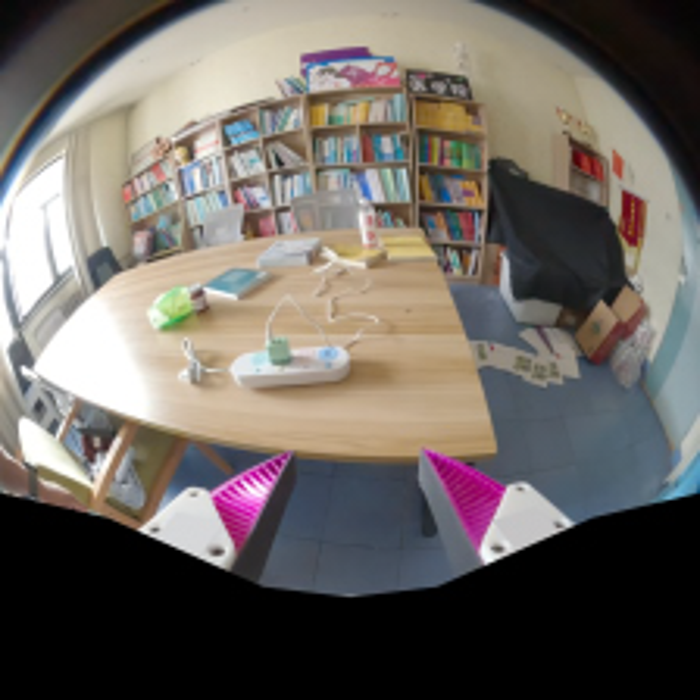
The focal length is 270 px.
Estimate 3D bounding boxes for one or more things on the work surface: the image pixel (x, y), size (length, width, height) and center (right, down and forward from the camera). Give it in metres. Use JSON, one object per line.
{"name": "white power strip", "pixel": [307, 364], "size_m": [0.234, 0.069, 0.041], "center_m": [-0.117, 0.040, 0.530]}

